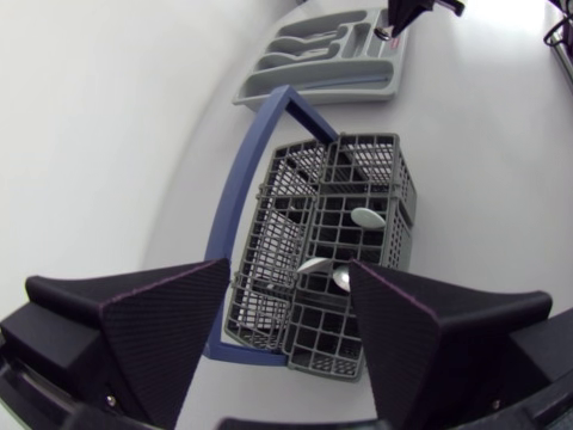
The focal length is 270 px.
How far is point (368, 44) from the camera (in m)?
0.440
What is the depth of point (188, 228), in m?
0.551
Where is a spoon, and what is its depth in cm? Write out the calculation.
Position in the image: (367, 219)
Opposite edges: (351, 218), (382, 218)
Span in the image = 382 - 351 = 31 px
True span: about 2.4 cm
Distance = focal length * true span / span in the image = 270 * 2.4 / 31 = 20.9 cm
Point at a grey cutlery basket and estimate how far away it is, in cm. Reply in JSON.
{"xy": [289, 314], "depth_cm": 21.5}
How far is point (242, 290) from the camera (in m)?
0.257
